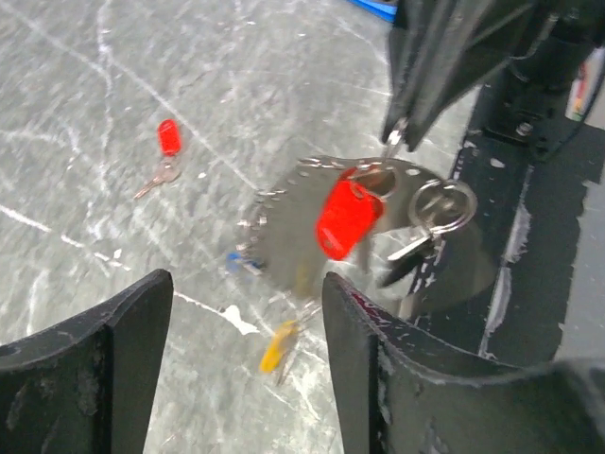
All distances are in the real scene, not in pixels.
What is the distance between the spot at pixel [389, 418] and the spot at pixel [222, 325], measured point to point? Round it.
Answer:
Best guess: 29 centimetres.
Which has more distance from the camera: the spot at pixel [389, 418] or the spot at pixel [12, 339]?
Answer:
The spot at pixel [12, 339] sits farther back.
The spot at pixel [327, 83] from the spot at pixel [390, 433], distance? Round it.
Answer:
That's roughly 44 centimetres.
